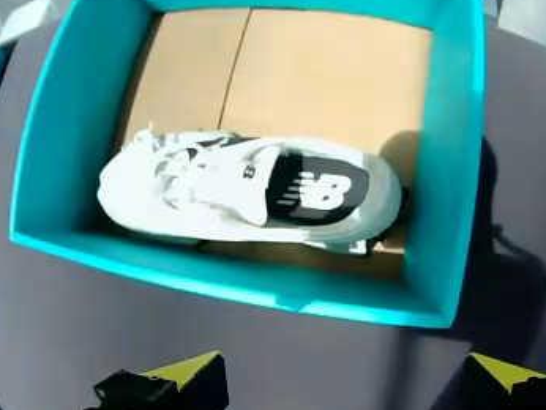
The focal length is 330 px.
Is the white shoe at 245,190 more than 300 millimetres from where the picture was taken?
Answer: no
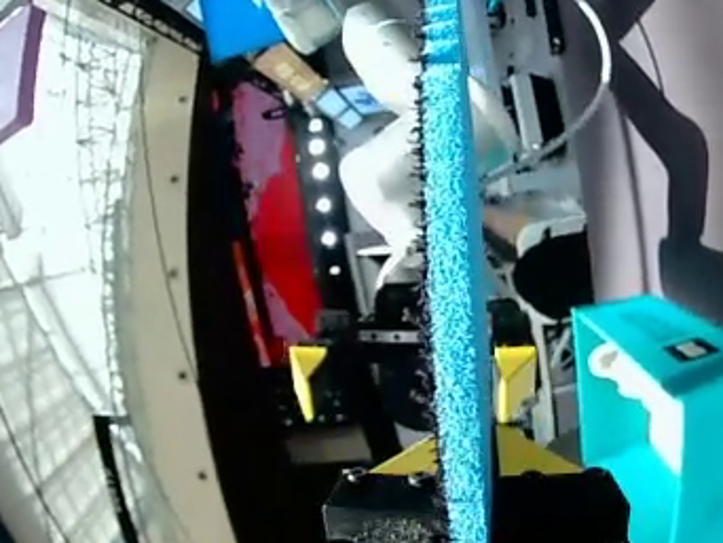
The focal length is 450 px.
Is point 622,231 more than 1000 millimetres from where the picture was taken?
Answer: no
